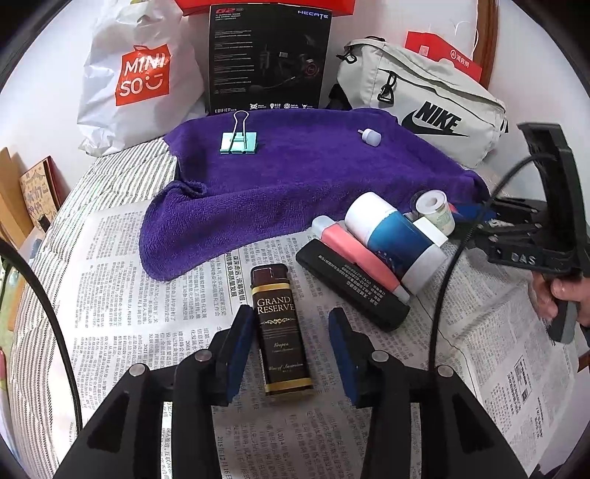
Which of these two is further from the camera: the surface at 422,93, the surface at 226,217? Use a full sentence. Of the surface at 422,93 and the surface at 226,217, the one farther from the camera is the surface at 422,93.
Which of these two is further from the camera: the surface at 207,246, the surface at 421,136? Use a full sentence. Of the surface at 207,246 and the surface at 421,136, the one farther from the camera is the surface at 421,136.
Which of these two is further from the camera: the surface at 469,225, the surface at 455,171? Use a full sentence. Of the surface at 469,225 and the surface at 455,171, the one farther from the camera is the surface at 455,171.
Range to the surface at 357,92, in centimetres? Use a full sentence. From the viewpoint of this photo, the surface at 357,92 is 34.5 cm away.
I want to know how far the surface at 422,93 is from the surface at 455,171. Report lengths in centimetres. Use a full sentence. The 3D distance between the surface at 422,93 and the surface at 455,171 comes to 18.8 cm.
